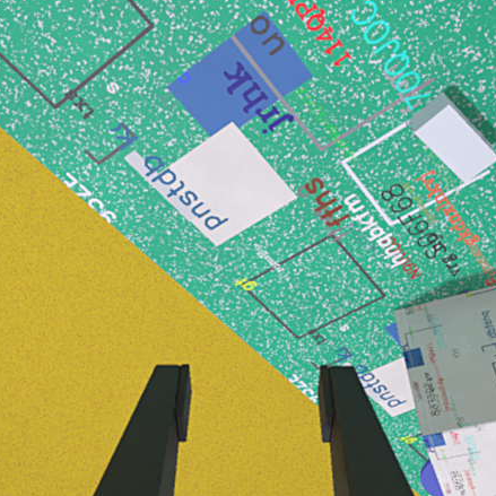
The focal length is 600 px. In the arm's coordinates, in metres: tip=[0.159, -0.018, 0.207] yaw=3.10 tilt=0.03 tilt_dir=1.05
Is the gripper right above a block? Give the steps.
Block: pixel (453, 138)
Where the gripper would land: (261, 62)
Error right in the image ≈ 0.098 m
Error up in the image ≈ -0.033 m
Image right, in the arm's axes = (cos(yaw), sin(yaw)) = (cos(3.10), sin(3.10)) = (-0.999, 0.042)
Image up, in the arm's axes = (-sin(yaw), cos(yaw)) = (-0.042, -0.999)
Move = error right × image right + error up × image up = 0.098 × (-0.999, 0.042) + (-0.033) × (-0.042, -0.999) = (-0.097, 0.037) m
Target = tip + move = (0.159, -0.018) + (-0.097, 0.037) = (0.062, 0.019) m
Distance to move = √((-0.097)² + 0.037²) = 0.104 m
Lined up (within 0.02 m)? 0.104 ≥ 0.02, so no
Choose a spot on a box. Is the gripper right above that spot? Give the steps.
Box: pixel (479, 403)
Where the gripper would land: (261, 62)
Error right in the image ≈ 0.123 m
Error up in the image ≈ -0.158 m
Image right, in the arm's axes = (cos(yaw), sin(yaw)) = (cos(3.10), sin(3.10)) = (-0.999, 0.042)
Image up, in the arm's axes = (-sin(yaw), cos(yaw)) = (-0.042, -0.999)
Move = error right × image right + error up × image up = 0.123 × (-0.999, 0.042) + (-0.158) × (-0.042, -0.999) = (-0.116, 0.163) m
Target = tip + move = (0.159, -0.018) + (-0.116, 0.163) = (0.043, 0.145) m
Distance to move = √((-0.116)² + 0.163²) = 0.200 m
Lined up (within 0.02 m)? 0.200 ≥ 0.02, so no
